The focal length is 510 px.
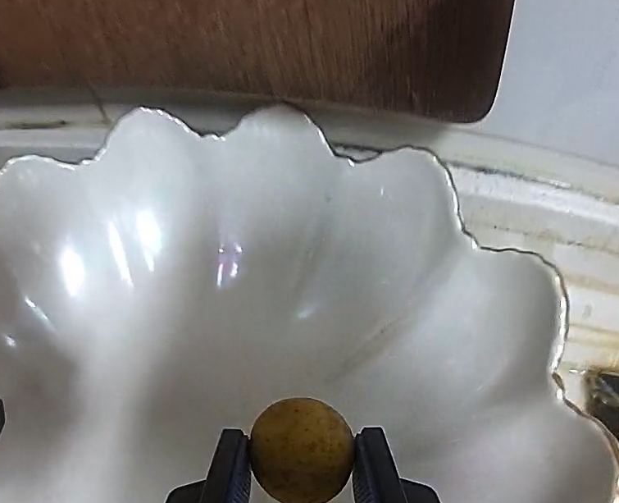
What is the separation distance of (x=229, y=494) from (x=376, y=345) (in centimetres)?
11.9

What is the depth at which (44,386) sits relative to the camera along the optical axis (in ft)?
0.650

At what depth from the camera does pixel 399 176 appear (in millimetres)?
187

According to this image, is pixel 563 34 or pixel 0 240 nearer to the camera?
pixel 563 34

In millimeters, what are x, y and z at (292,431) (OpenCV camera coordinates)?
(-4, 40, 107)

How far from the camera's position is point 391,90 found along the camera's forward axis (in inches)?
6.04

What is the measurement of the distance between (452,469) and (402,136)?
0.447ft

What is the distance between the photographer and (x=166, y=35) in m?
0.160

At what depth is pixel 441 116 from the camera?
15.6 cm

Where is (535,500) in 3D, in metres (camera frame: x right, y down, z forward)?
(0.069, 0.073, 0.128)

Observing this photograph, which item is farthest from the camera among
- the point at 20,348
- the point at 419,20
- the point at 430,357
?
the point at 20,348

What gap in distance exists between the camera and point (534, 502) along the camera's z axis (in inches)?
5.04

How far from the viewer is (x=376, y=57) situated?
146 millimetres

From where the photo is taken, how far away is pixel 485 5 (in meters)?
0.120

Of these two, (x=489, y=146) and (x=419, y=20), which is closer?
(x=419, y=20)

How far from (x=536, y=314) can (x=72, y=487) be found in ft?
0.617

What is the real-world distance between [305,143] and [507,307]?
0.101m

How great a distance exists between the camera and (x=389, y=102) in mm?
158

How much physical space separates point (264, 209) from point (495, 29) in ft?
0.401

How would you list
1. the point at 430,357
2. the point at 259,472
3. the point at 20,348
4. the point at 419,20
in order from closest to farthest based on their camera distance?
the point at 259,472 < the point at 419,20 < the point at 430,357 < the point at 20,348

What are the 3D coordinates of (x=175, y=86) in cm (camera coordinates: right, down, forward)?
(-5.0, -6.3, 17.9)

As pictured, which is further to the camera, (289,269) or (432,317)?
(289,269)

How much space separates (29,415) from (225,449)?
13.9 cm
